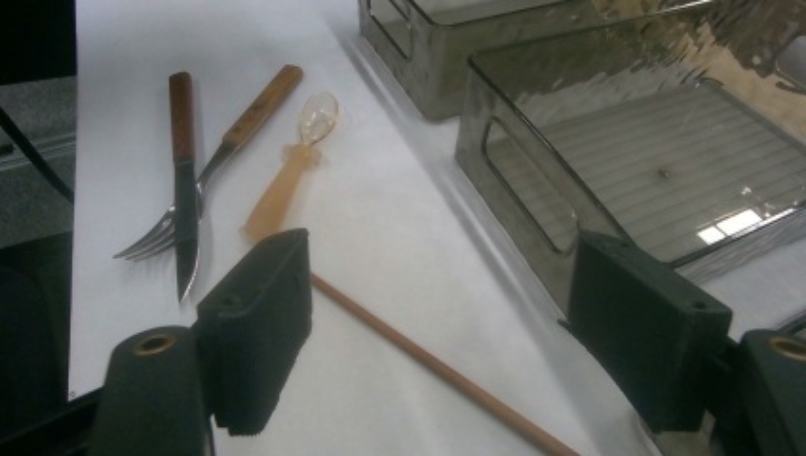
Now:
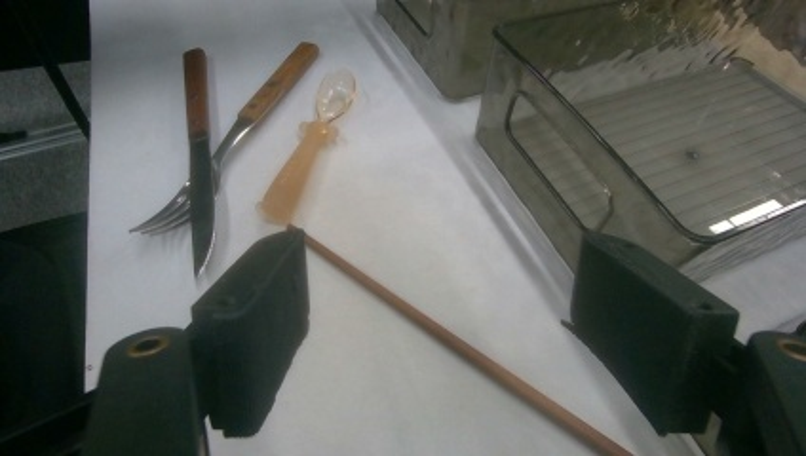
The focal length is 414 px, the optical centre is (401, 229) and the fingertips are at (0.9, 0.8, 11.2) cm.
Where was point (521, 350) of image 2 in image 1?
[499, 368]
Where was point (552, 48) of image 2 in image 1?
[527, 72]
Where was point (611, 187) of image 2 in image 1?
[577, 211]
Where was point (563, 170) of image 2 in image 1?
[539, 190]
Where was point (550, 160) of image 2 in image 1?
[526, 180]
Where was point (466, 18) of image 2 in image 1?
[444, 43]
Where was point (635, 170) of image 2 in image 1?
[602, 193]
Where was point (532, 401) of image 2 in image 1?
[507, 419]
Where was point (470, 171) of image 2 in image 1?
[450, 192]
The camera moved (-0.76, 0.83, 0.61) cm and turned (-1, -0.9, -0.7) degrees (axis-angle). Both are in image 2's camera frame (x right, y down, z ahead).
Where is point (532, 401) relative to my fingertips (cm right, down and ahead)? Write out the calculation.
In image 1: (507, 419)
Lens distortion: small
Corrected for the turn = (507, 419) rotated by (1, 0.9, 0.7) degrees = (511, 412)
Disparity in x = 511 - 532 = -21 px
Pixels from centre = 511 - 401 = 110 px
Depth = (focal length * move right - pixels from centre * move ahead) / disparity = (414 * (-0.76) - 110 * 0.61) / (-21) = (-314.64 - 67.1) / (-21) = -381.74 / (-21) = 18.2 cm
Right of the camera = (x - centre x) * depth / focal length = (532 - 401) * 18.2 / 414 = 5.8 cm
Down from the camera = (y - centre y) * depth / focal length = (401 - 229) * 18.2 / 414 = 7.6 cm
Offset = (right, down, depth) - fingertips = (5.8, 7.6, 18.2) - (0.9, 0.8, 11.2) = (4.9, 6.8, 7.0) cm
Between the fingers? no
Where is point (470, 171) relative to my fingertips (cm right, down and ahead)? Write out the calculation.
In image 1: (450, 192)
Lens distortion: small
Corrected for the turn = (450, 192) rotated by (1, 0.9, 0.7) degrees = (457, 185)
Disparity in y = 185 - 171 = 14 px
Pixels from centre = 185 - 229 = -44 px
Depth = (focal length * move down - pixels from centre * move ahead) / disparity = (414 * 0.83 - (-44) * 0.61) / 14 = (343.62 - (-26.84)) / 14 = 370.46 / 14 = 26.5 cm
Right of the camera = (x - centre x) * depth / focal length = (470 - 401) * 26.5 / 414 = 4.4 cm
Down from the camera = (y - centre y) * depth / focal length = (171 - 229) * 26.5 / 414 = -3.7 cm
Offset = (right, down, depth) - fingertips = (4.4, -3.7, 26.5) - (0.9, 0.8, 11.2) = (3.5, -4.5, 15.3) cm
Between the fingers? no
